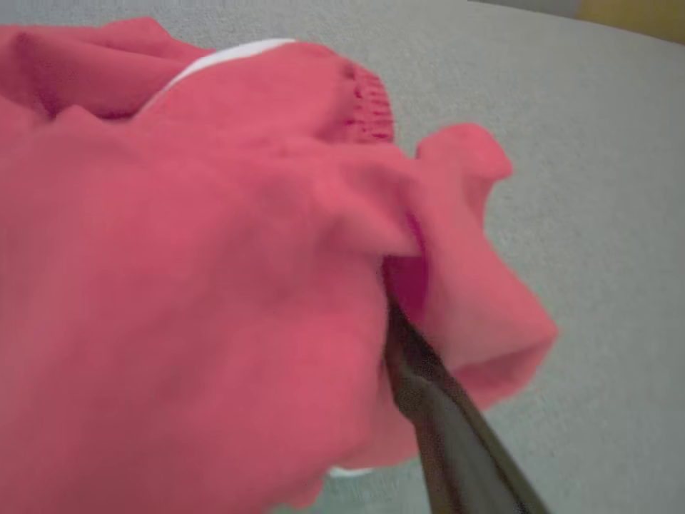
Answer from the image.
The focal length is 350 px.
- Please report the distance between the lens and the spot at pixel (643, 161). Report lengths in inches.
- Roughly 15.4 in
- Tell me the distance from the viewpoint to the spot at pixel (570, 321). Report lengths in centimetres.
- Roughly 27.0 cm
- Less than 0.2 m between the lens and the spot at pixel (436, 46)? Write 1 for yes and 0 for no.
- 0
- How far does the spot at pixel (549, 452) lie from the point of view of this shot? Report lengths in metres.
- Roughly 0.227 m
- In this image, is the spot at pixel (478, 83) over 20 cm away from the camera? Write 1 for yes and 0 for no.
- 1
